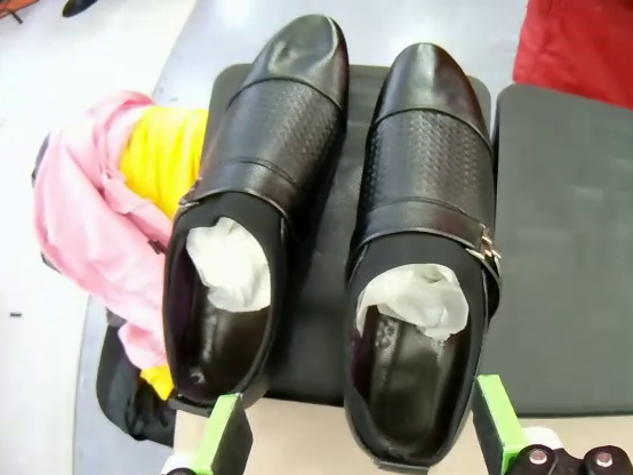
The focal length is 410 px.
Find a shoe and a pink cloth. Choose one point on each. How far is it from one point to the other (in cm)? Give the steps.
Shoe: at (427, 186), depth ≈ 21.0 cm
Pink cloth: at (95, 226), depth ≈ 59.4 cm
Offset in the image plane ≈ 47.2 cm
Depth offset = 59.4 - 21.0 = 38.4 cm
Total distance = sqrt(offset in the image plane^2 + depth offset^2) = sqrt(47.2^2 + 38.4^2) = 60.8 cm
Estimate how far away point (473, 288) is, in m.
0.19
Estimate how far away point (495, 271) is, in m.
0.20
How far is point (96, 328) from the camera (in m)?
1.31
